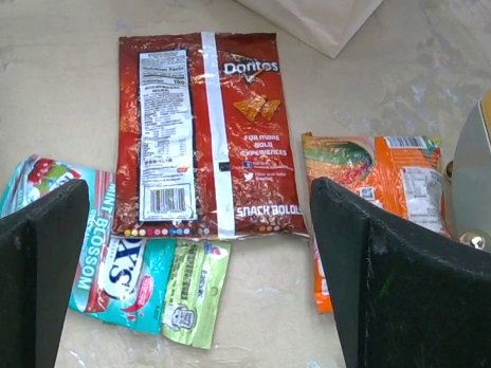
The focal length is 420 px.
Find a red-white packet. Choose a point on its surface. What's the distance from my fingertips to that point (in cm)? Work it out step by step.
Where the fingertips would meet: at (198, 186), depth ≈ 15.0 cm
Red-white packet: at (205, 131), depth ≈ 41.2 cm
Forward = object depth − fingertip depth = 41.2 − 15.0 = 26.2 cm
Right of the fingertips ≈ 0.5 cm
Down from the fingertips ≈ -2.6 cm
Distance = √(forward² + right² + down²) = √(26.2² + 0.5² + (-2.6)²) = 26.3 cm
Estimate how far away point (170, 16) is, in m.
0.498
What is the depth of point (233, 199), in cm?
37.8
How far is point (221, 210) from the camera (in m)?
0.375
